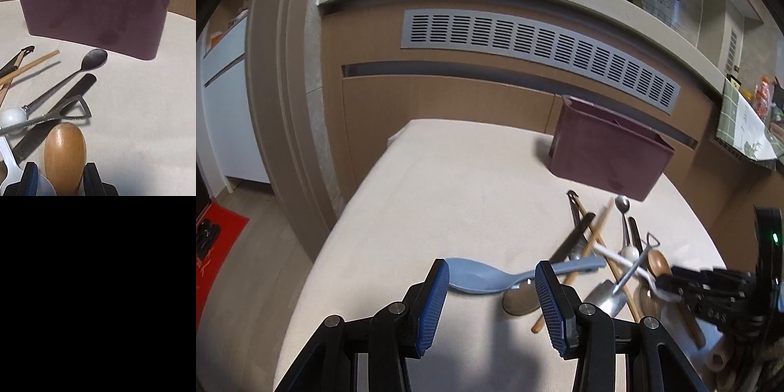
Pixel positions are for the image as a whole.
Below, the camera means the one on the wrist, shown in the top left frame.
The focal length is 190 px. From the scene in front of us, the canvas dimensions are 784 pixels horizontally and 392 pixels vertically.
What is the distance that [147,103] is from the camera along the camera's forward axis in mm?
172

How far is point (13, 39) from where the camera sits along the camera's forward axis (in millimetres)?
246

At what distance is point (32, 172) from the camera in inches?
3.85

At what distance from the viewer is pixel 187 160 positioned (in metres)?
0.14

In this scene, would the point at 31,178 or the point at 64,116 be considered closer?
the point at 31,178

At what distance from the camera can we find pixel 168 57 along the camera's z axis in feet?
0.74

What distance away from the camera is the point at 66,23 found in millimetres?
220

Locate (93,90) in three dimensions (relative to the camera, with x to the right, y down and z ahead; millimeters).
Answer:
(-4, -7, 180)

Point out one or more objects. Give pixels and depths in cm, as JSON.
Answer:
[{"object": "wooden spoon", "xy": [65, 151], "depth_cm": 11.8}, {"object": "maroon holder", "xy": [92, 9], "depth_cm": 19.4}, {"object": "white spoon", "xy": [3, 148], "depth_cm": 12.7}, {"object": "dark metal spoon", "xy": [95, 59], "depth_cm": 21.0}, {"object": "cloth-covered table", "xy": [186, 125], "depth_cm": 15.8}]

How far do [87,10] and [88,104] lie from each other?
0.10 m

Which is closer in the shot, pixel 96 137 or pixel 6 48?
pixel 96 137

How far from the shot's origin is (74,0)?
192 mm

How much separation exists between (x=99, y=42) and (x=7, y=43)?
0.416 feet

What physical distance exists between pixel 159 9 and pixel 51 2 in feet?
0.39

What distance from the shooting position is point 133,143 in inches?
5.67

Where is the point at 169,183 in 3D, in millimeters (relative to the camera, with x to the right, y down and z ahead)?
(54, 59, 123)

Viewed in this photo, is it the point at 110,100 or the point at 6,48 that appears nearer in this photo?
the point at 110,100
